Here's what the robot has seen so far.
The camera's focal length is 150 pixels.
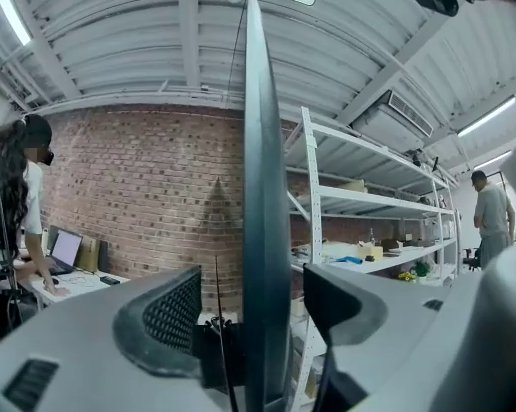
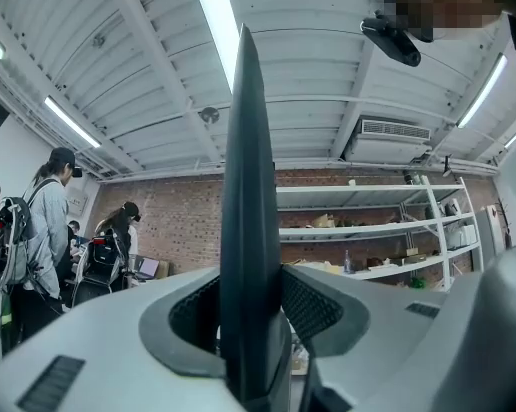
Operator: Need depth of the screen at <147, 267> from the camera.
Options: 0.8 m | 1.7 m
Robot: 1.7 m
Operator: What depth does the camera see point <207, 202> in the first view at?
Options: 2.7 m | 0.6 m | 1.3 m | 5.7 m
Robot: 1.3 m
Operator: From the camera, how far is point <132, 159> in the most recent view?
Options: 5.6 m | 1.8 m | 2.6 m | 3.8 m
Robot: 2.6 m
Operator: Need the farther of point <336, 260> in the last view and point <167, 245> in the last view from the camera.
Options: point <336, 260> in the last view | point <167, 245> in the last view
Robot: point <167, 245> in the last view
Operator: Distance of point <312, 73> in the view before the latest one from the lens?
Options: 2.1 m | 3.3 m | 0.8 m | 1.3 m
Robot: 1.3 m
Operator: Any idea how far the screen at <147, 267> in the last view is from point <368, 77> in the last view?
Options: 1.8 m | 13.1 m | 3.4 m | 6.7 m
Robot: 3.4 m
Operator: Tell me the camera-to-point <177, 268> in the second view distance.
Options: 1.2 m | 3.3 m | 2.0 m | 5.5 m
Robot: 2.0 m
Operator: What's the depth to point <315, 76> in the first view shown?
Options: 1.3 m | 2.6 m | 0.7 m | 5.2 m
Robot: 1.3 m
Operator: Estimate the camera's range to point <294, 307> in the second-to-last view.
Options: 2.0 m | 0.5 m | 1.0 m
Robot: 1.0 m
